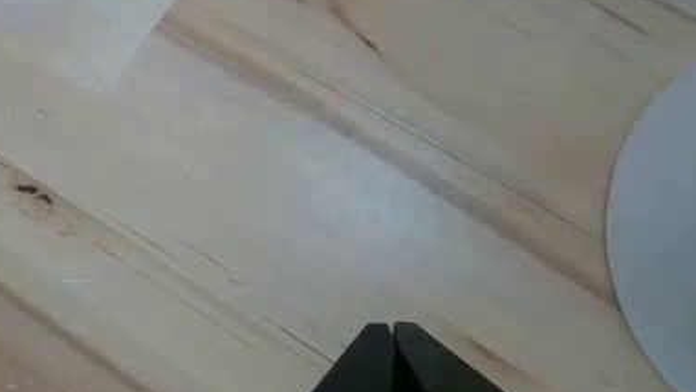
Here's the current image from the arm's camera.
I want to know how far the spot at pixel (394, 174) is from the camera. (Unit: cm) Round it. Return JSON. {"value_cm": 14}
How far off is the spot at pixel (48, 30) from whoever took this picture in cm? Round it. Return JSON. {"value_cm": 16}
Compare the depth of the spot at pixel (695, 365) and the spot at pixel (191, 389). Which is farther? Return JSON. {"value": "spot at pixel (191, 389)"}
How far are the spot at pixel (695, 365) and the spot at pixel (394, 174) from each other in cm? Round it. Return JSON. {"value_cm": 7}
